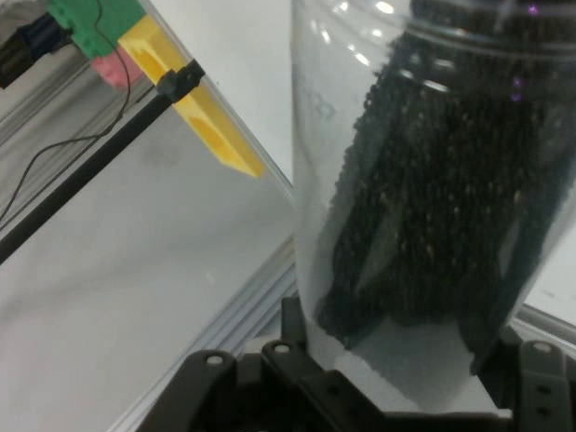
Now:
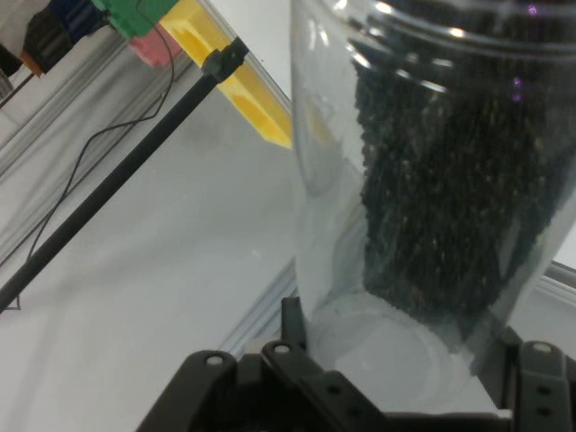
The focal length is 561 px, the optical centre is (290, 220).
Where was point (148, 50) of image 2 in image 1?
[110, 71]
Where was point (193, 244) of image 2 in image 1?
[144, 266]
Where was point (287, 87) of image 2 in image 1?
[241, 109]
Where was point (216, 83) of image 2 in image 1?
[170, 103]
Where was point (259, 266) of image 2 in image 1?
[211, 290]
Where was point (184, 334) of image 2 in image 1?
[130, 359]
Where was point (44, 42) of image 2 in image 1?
[3, 58]
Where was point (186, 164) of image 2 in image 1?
[143, 185]
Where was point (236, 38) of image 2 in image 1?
[193, 60]
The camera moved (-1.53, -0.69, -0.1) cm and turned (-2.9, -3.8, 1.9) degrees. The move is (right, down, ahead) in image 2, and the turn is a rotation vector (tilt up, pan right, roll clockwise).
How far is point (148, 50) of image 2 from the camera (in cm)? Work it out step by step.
Match in image 1: (110, 71)
Lens distortion: small
Without the rotation = (110, 71) rotated by (2.9, 3.8, -1.9) degrees = (143, 49)
Parallax in x = 143 - 148 = -5 px, too small to triangulate
Estimated depth ≈ 208.2 cm
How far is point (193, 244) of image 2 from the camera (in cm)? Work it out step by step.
Match in image 1: (144, 266)
Lens distortion: small
Without the rotation = (144, 266) rotated by (2.9, 3.8, -1.9) degrees = (185, 241)
Parallax in x = 185 - 193 = -8 px, too small to triangulate
Estimated depth ≈ 130.1 cm
